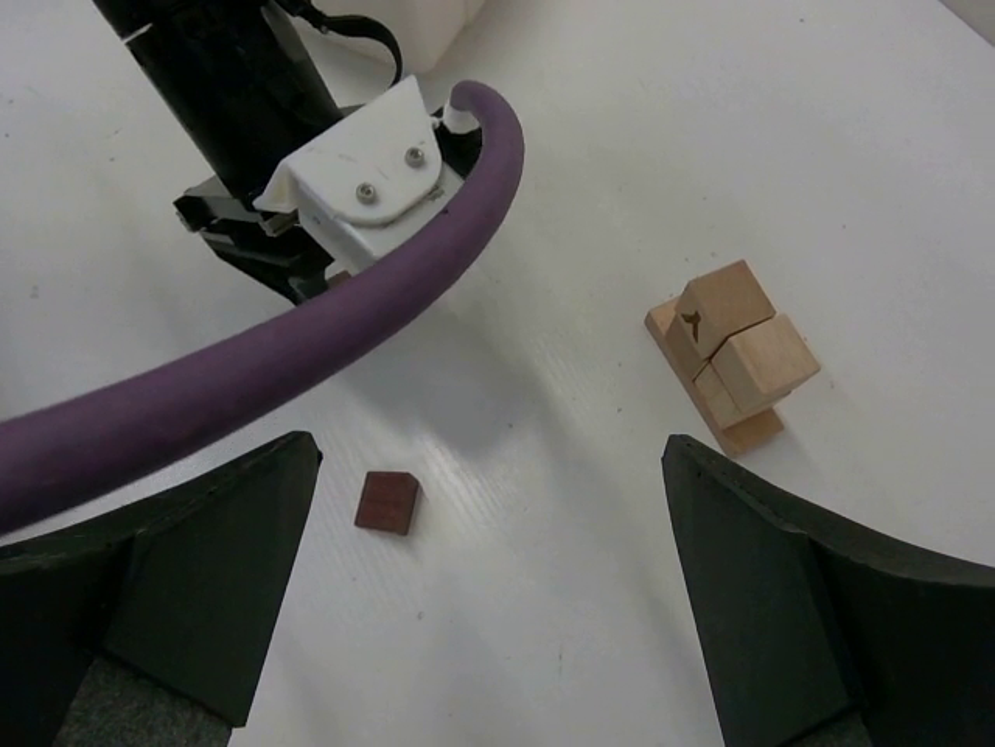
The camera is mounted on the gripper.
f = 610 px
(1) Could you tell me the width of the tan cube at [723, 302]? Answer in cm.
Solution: 3.8
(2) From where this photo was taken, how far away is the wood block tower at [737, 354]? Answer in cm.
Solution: 26.6
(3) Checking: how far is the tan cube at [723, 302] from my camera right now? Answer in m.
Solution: 0.273
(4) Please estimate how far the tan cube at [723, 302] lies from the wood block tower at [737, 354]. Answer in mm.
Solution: 24
